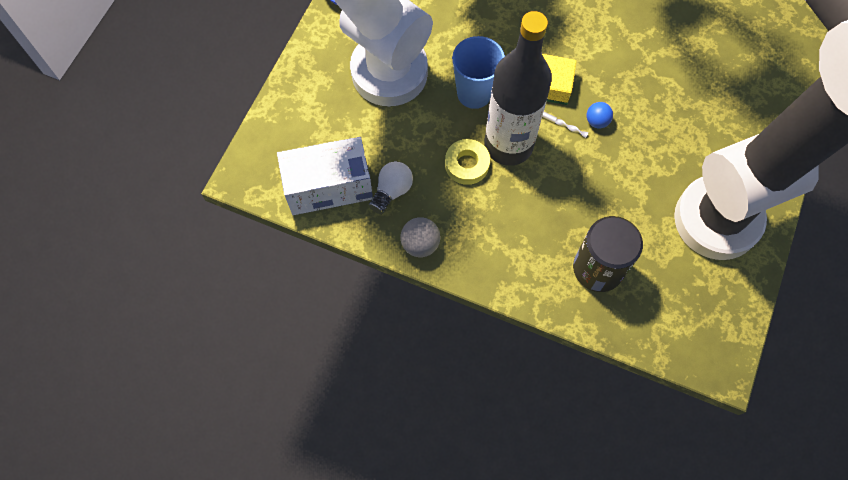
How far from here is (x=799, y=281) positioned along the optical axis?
2.081m

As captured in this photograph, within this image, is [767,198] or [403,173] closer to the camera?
[767,198]

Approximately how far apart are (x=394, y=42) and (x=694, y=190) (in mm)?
479

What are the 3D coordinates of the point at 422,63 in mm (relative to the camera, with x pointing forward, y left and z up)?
(1227, 2, 273)

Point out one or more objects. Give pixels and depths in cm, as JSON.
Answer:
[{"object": "ball", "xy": [420, 237], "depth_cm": 110.2}, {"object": "cup", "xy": [476, 65], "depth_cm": 122.4}]

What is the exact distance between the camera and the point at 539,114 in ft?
3.554

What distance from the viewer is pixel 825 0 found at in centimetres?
77.3

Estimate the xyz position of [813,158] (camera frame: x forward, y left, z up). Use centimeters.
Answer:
(87.9, -43.1, 9.0)

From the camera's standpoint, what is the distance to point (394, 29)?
42.87 inches

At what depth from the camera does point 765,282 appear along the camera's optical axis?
1.136 m

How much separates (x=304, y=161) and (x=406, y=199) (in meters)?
0.163

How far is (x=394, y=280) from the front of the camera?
2.081 m

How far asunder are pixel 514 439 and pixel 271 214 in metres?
1.025

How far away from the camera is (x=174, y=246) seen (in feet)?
6.940

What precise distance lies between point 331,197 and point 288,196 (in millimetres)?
65

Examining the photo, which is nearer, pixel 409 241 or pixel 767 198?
pixel 767 198

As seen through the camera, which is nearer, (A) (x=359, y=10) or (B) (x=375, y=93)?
(A) (x=359, y=10)

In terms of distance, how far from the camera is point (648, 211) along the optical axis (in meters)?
1.176
